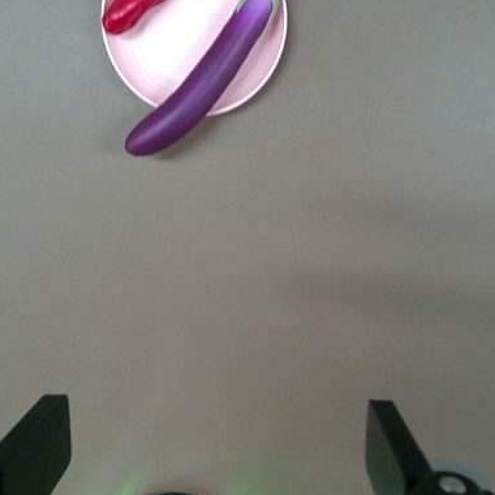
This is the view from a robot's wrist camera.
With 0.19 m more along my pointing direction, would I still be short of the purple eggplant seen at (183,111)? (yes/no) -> Yes.
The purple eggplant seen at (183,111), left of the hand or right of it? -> Left.
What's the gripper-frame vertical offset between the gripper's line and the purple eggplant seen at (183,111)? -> Up 0.160 m.
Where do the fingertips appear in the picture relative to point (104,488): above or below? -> Above.
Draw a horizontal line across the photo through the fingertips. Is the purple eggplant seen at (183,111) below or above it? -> Above.
